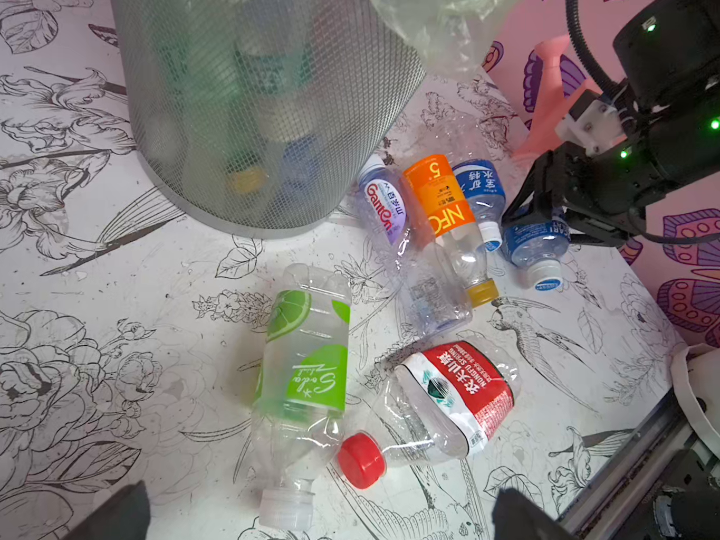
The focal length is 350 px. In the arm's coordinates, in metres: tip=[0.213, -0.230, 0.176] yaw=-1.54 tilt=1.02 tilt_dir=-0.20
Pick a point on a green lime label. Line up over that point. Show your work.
Green lime label: at (316, 386)
Where the gripper would land: (230, 514)
Offset right in the image: about 0.037 m
Offset up in the image: about 0.067 m
Image right, in the arm's axes = (cos(yaw), sin(yaw)) = (cos(-1.54), sin(-1.54)) = (0.031, -1.000)
Image up, in the arm's axes = (-sin(yaw), cos(yaw)) = (1.000, 0.031)
Move = offset right * image right + offset up * image up = 0.037 * (0.031, -1.000) + 0.067 * (1.000, 0.031) = (0.068, -0.035) m
New position = tip + move = (0.213, -0.230) + (0.068, -0.035) = (0.281, -0.265) m
Length of the move = sqrt(0.068^2 + (-0.035)^2) = 0.076 m
Lined up to begin with (within 0.02 m)? 0.076 >= 0.02, so no
